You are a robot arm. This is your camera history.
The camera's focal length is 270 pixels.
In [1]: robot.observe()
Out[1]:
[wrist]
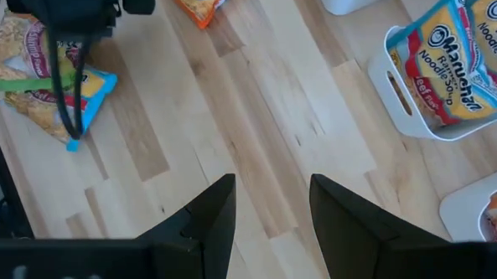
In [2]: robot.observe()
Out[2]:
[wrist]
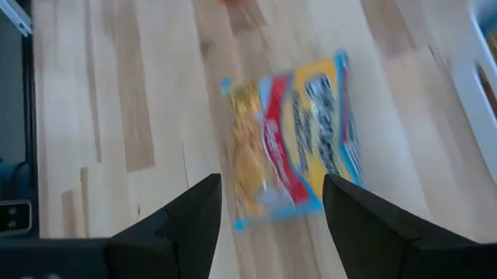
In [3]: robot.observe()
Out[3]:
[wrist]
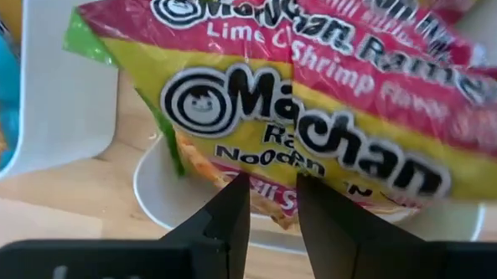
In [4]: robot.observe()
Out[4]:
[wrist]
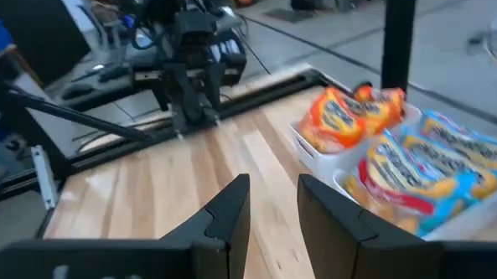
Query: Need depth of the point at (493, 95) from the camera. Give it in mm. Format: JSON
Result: {"estimate_mm": 1878}
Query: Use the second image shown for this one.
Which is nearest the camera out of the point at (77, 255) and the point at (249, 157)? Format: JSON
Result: {"estimate": "point at (77, 255)"}
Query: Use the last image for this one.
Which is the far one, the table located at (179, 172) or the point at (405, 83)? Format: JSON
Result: {"estimate": "point at (405, 83)"}
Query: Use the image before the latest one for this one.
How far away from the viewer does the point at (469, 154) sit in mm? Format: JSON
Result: {"estimate_mm": 73}
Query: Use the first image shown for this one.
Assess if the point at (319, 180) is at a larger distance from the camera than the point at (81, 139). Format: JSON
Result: {"estimate": false}
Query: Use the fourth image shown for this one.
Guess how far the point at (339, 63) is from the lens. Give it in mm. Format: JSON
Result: {"estimate_mm": 2798}
